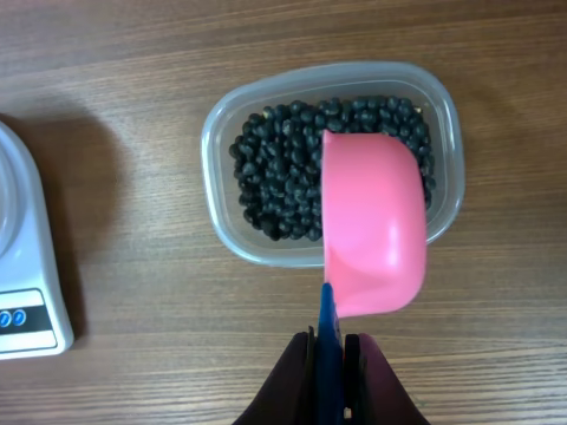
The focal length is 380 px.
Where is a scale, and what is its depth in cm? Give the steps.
Position in the image: (14, 318)
Edge pixels: (17, 136), (17, 357)
Span in pixels = 357 - 136 = 221 px
Real span ~ 19.1 cm
Depth = focal length * real span / span in pixels = 380 * 19.1 / 221 = 32.8 cm
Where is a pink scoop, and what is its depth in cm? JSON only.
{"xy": [392, 265], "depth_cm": 12.3}
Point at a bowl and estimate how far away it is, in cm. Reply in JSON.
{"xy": [345, 80], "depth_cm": 23.6}
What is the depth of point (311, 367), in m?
0.077
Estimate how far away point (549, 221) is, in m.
0.296
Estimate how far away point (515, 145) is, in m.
0.294
